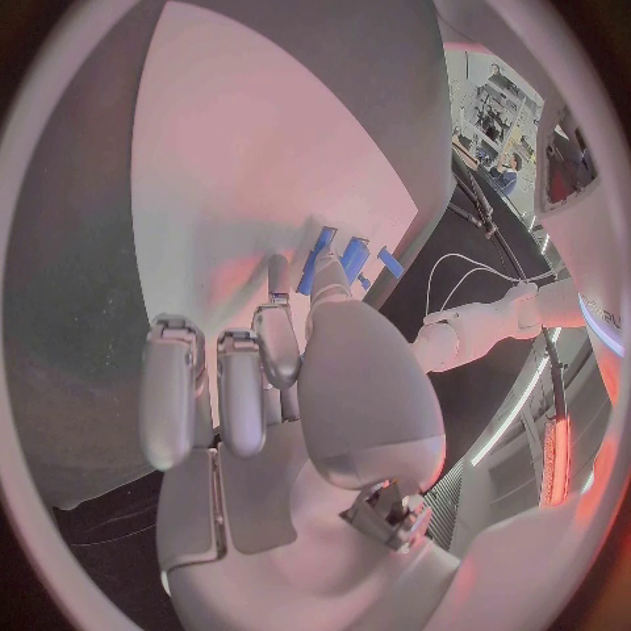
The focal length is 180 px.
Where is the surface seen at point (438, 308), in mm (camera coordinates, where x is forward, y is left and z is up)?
(614, -531, 22)

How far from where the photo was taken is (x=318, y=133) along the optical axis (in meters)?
0.084

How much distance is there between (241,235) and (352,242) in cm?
9.6

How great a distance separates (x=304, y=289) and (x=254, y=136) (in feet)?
0.349

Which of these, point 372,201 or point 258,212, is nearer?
point 258,212

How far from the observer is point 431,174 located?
23.1 centimetres

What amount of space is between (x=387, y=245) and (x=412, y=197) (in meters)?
0.077

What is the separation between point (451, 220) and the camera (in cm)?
54.0

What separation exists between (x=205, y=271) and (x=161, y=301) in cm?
3.1

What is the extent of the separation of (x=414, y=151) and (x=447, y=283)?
23.92 inches

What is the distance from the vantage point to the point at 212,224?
80mm

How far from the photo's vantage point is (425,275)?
0.635 meters

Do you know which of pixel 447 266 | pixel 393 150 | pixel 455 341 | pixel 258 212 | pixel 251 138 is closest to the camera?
pixel 251 138

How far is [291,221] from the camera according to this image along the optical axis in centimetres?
11.7

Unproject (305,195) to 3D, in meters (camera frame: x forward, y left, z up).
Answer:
(0.109, 0.002, 0.065)

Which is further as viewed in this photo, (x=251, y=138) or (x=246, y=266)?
(x=246, y=266)

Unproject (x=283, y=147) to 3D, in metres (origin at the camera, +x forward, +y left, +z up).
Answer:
(0.078, 0.014, 0.072)

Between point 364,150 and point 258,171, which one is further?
point 364,150

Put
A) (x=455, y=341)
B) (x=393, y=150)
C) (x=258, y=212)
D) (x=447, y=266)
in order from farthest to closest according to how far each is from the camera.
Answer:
(x=447, y=266)
(x=455, y=341)
(x=393, y=150)
(x=258, y=212)

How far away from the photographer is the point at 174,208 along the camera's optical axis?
6.1 centimetres

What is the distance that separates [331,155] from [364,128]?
0.036 meters

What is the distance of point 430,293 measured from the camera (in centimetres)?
63.0

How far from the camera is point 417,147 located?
15.5cm
